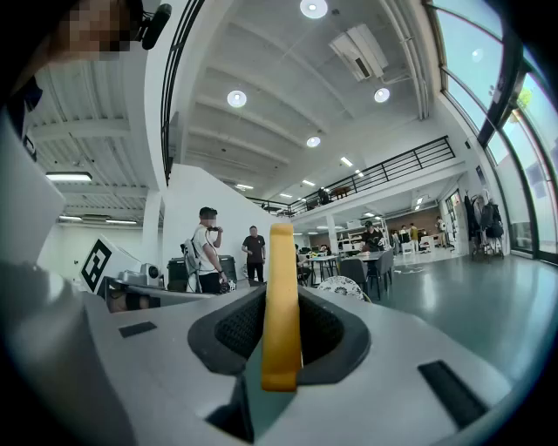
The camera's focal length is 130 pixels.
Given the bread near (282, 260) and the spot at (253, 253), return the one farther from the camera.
the spot at (253, 253)
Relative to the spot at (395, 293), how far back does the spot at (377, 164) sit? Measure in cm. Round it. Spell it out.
two hundred five centimetres
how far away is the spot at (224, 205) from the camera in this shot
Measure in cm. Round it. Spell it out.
three hundred forty-one centimetres
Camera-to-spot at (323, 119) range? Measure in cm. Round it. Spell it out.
three hundred ninety-eight centimetres
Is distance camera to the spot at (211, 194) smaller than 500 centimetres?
yes
